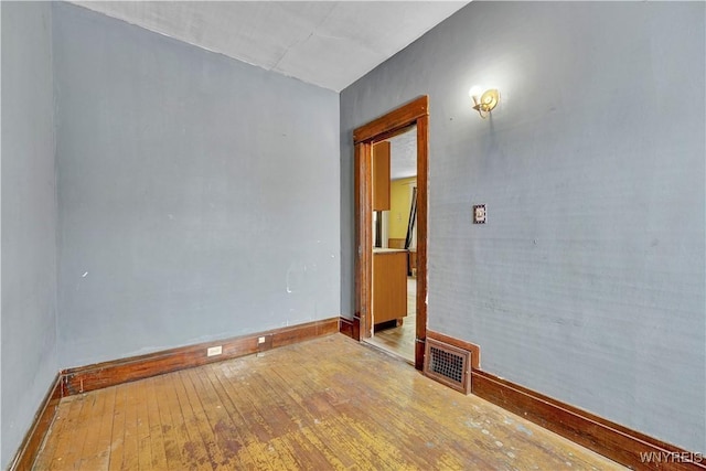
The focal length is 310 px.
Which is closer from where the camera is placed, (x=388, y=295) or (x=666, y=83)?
(x=666, y=83)

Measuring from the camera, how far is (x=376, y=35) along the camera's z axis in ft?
8.73

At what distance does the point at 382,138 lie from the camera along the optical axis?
3.21 m

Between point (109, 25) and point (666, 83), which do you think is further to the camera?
point (109, 25)

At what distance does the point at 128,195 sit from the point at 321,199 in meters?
1.81

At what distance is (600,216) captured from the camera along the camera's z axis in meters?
1.69

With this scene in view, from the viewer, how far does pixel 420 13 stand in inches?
94.0

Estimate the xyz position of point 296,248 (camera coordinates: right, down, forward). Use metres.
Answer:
(-0.62, 0.14, 3.37)

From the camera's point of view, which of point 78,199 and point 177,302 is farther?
point 177,302

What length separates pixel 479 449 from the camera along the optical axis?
1.70 metres

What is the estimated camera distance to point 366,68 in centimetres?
321

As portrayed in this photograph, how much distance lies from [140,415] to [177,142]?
209 centimetres

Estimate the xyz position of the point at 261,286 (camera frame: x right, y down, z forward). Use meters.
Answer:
(-0.93, 0.52, 3.13)

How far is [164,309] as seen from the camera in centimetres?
263

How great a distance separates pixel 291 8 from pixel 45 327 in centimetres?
275

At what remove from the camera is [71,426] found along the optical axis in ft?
6.26

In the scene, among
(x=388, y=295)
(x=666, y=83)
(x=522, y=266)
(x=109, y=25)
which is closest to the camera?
(x=666, y=83)

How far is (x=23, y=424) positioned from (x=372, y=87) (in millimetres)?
3524

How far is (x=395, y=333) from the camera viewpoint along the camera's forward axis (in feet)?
12.4

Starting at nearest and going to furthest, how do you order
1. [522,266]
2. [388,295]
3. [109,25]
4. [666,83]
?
[666,83], [522,266], [109,25], [388,295]

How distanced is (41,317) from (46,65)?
64.9 inches

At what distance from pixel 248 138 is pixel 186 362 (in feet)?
7.02

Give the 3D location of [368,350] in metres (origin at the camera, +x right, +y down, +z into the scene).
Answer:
(0.16, 1.18, 3.16)
